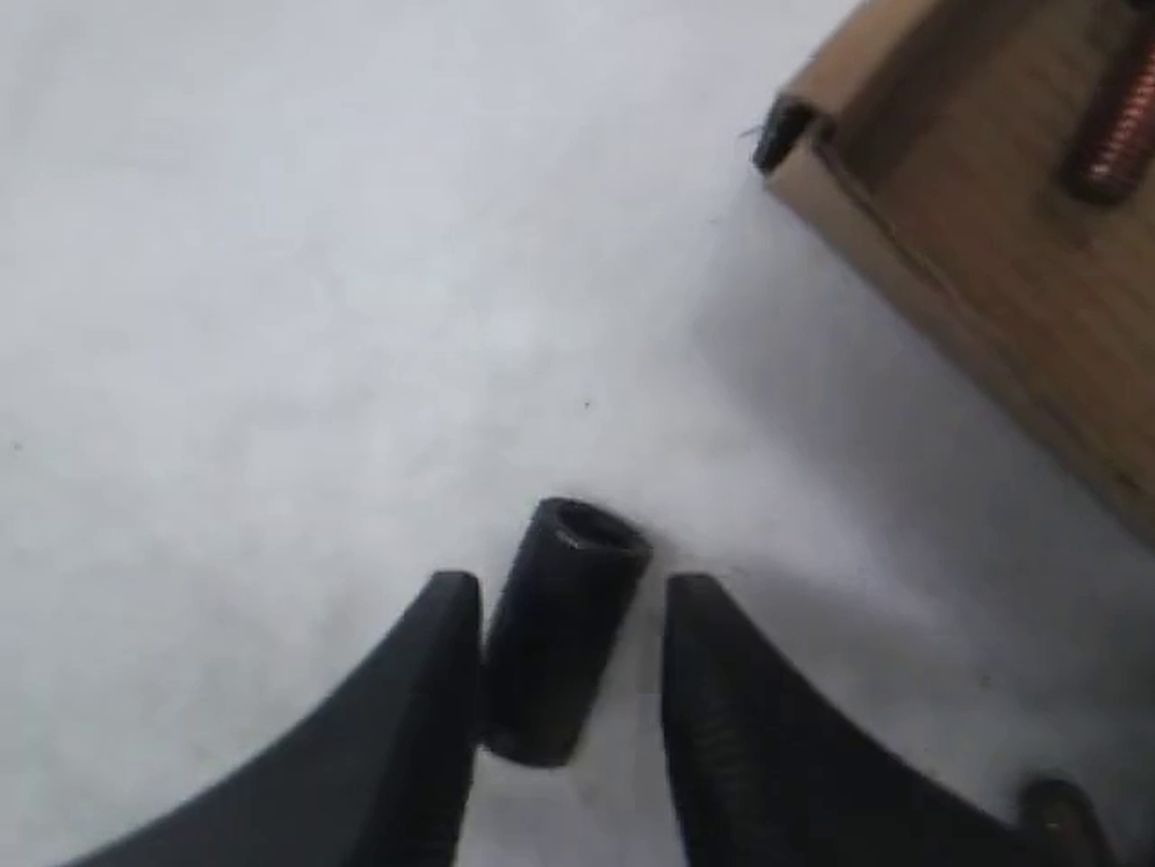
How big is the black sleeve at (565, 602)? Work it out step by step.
True span ≈ 3.6 cm
Endpoints: (503, 757), (603, 509)
Span in pixels = √((603 - 503)² + (757 - 509)²) = 267 px
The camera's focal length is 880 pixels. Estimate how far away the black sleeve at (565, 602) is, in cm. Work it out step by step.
Depth = focal length × true span / span in pixels = 880 × 3.6 / 267 = 11.9 cm
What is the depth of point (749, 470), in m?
0.131
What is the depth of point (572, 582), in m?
0.117
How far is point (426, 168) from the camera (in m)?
0.131
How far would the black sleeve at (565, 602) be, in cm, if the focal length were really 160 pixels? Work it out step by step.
Depth = focal length × true span / span in pixels = 160 × 3.6 / 267 = 2.2 cm
